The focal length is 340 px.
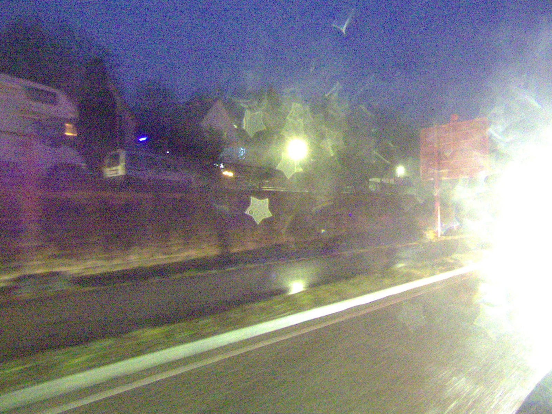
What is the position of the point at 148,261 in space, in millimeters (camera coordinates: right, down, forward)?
(-3604, 1477, 9776)

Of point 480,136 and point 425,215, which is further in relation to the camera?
point 425,215

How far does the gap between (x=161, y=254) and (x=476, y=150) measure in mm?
13852

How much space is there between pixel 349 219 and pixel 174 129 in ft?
65.0

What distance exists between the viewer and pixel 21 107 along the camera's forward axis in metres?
9.35

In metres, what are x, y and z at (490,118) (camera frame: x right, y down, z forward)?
(9.31, -3.69, 14.62)

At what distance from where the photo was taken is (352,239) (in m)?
17.1

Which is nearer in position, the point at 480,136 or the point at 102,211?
the point at 102,211

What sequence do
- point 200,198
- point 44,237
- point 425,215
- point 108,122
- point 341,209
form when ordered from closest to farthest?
point 44,237 < point 200,198 < point 341,209 < point 108,122 < point 425,215

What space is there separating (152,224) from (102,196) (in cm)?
163

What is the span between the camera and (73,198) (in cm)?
828

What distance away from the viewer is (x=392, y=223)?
1189 inches

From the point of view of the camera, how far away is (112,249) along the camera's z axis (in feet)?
29.4

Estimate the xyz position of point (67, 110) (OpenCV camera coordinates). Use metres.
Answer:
(-6.23, -2.78, 10.34)

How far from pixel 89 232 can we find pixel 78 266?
81 centimetres

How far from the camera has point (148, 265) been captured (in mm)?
9723

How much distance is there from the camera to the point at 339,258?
9074mm

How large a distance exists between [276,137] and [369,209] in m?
20.3

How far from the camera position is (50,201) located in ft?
25.9

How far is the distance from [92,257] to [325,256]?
599cm

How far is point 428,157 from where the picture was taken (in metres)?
16.8

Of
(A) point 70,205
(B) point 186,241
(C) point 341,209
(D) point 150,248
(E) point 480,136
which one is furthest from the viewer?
(C) point 341,209

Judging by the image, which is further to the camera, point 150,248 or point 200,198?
point 200,198
